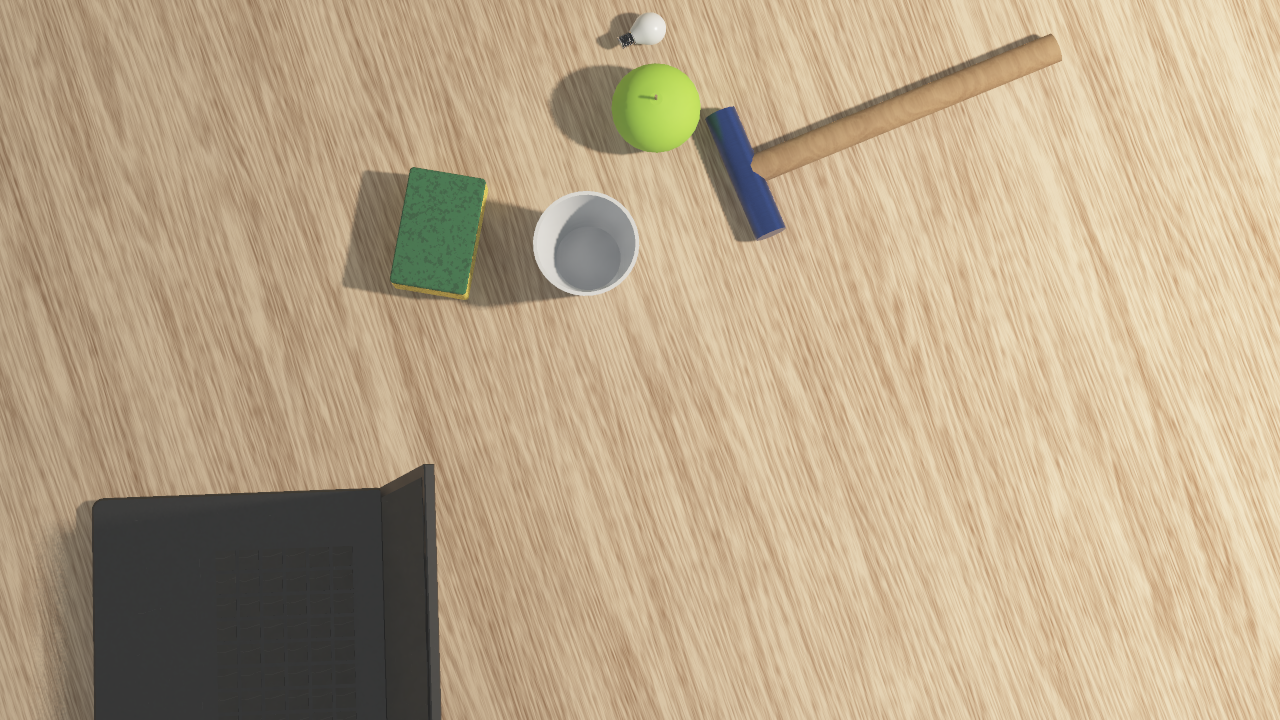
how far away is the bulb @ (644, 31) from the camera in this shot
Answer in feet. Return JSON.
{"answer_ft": 6.8}
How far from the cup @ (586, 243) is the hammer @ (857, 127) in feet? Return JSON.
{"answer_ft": 0.8}
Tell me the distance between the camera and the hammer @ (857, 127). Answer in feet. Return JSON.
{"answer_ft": 6.7}
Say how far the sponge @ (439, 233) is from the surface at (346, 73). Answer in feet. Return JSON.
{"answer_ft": 0.6}
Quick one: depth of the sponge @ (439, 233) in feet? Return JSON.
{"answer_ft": 6.7}
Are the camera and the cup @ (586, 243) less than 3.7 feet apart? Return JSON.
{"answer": false}
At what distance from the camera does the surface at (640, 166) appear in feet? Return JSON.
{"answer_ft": 6.8}
